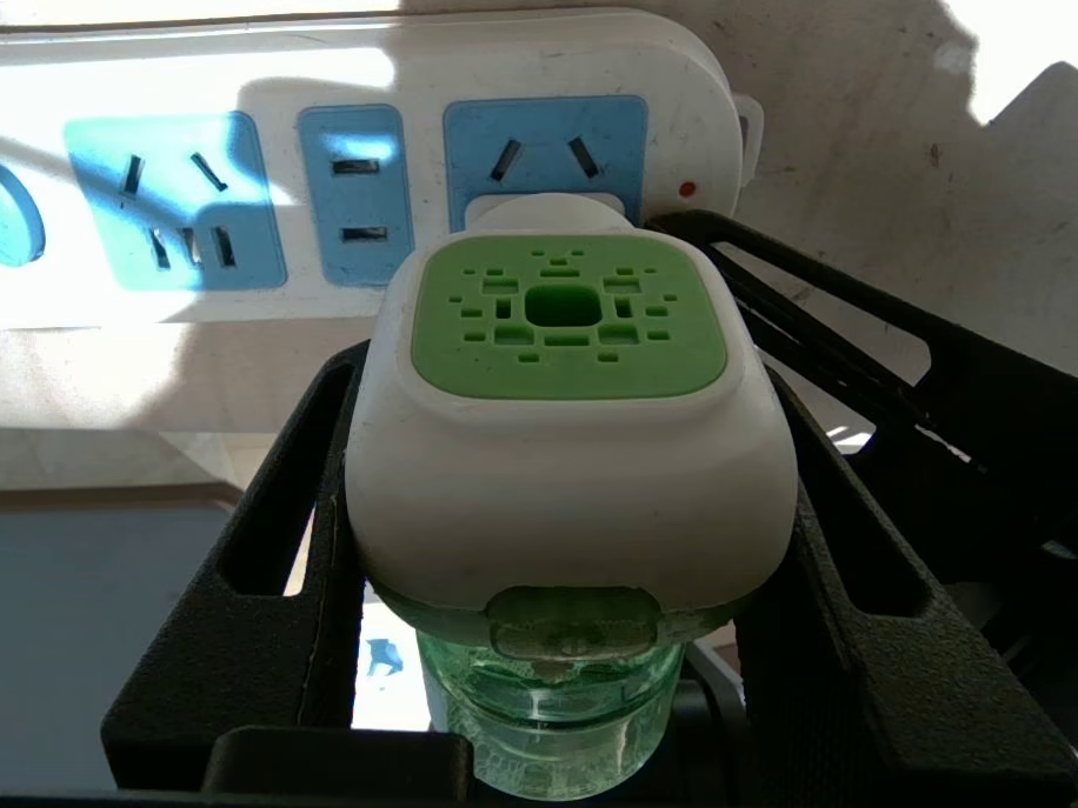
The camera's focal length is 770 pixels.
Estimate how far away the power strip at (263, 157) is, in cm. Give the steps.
Physical size ~ 5.6 cm
Endpoints: (258, 23), (271, 318)
Size in the image = sqrt((271 - 258)**2 + (318 - 23)**2) = 295 px
Distance = focal length * physical size / size in the image = 770 * 5.6 / 295 = 14.6 cm
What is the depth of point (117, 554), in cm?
120.1
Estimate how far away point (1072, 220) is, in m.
0.180
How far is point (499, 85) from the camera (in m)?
0.131
